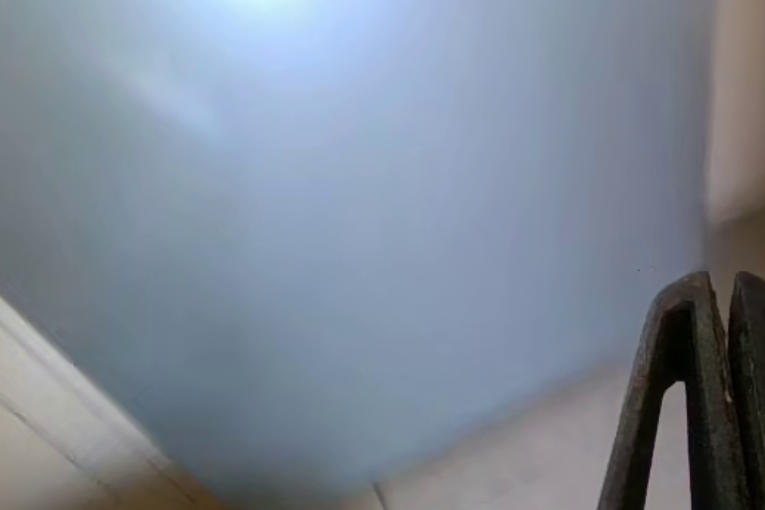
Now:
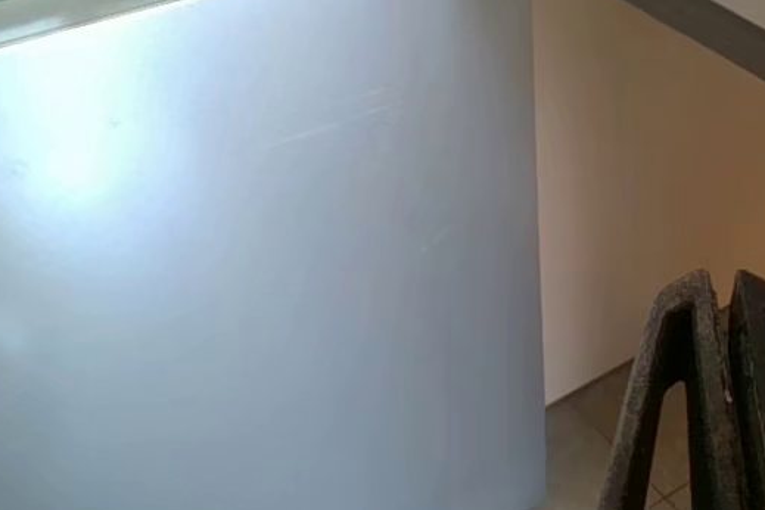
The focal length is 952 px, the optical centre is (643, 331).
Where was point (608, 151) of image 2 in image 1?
out of view
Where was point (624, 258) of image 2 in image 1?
out of view
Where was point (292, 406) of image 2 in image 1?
[464, 209]
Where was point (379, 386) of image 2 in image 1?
[548, 195]
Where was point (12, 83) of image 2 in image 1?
out of view
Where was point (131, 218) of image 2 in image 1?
[317, 16]
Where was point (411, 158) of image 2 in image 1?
out of view
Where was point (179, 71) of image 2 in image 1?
out of view
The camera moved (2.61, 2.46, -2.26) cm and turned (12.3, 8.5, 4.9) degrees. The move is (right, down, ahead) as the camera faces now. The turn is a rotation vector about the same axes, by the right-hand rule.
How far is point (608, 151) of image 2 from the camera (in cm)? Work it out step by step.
Match in image 1: out of view, so can't triangulate
Depth by eye ≈ 100.1 cm
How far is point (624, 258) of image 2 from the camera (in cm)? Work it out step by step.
Match in image 1: out of view, so can't triangulate
Depth by eye ≈ 114.2 cm
